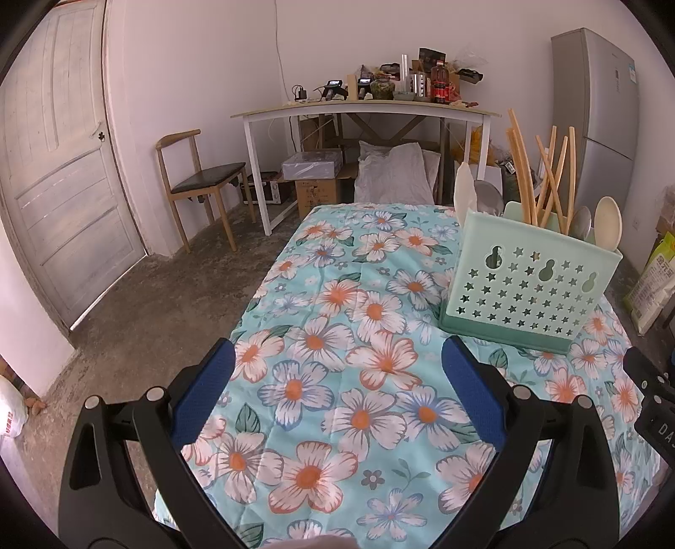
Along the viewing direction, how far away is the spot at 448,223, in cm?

42.3cm.

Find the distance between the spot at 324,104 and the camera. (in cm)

92.3cm.

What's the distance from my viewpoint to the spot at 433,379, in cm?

21.5cm.

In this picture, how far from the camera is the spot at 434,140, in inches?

71.9in.

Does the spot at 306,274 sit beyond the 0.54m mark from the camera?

Nope.

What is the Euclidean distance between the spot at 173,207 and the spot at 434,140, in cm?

194.6cm.

